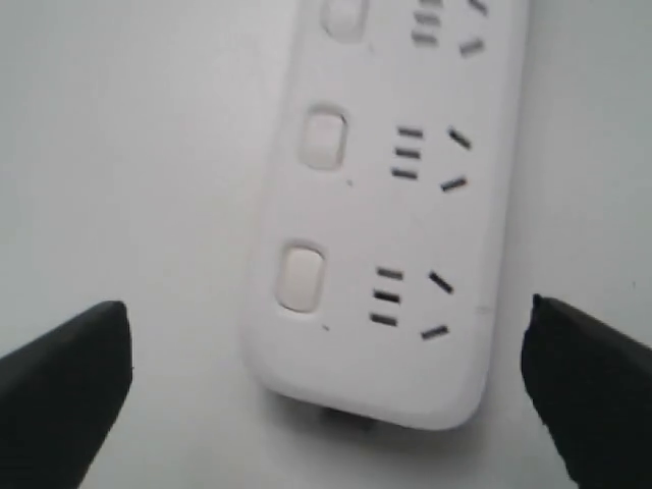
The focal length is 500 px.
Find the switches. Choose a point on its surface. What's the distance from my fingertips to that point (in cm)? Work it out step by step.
Where the fingertips would meet: at (331, 355), depth ≈ 12.0 cm
Switches: at (300, 277), depth ≈ 14.8 cm
Forward = object depth - fingertip depth = 14.8 - 12.0 = 2.8 cm
Right of the fingertips ≈ -0.9 cm
Down from the fingertips ≈ -1.5 cm
Distance = √(forward² + right² + down²) = √(2.8² + (-0.9)² + (-1.5)²) = 3.3 cm
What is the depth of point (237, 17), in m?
0.206
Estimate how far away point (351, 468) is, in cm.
16.7
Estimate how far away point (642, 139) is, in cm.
18.2
